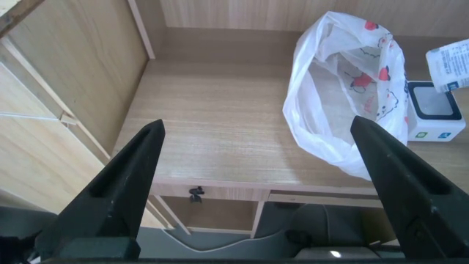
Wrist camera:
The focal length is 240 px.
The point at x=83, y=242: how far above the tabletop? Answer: 33.9 centimetres
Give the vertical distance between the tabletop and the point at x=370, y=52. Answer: 7.5 centimetres
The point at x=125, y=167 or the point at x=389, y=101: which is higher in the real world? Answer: the point at x=125, y=167
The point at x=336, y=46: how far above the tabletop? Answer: 6.6 centimetres
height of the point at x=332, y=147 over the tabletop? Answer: 7.5 centimetres
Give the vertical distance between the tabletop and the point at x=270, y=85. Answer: 0.0 centimetres
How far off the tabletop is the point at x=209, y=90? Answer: 0.0 centimetres
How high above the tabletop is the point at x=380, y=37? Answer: 11.3 centimetres
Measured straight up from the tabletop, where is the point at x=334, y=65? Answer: 1.8 centimetres
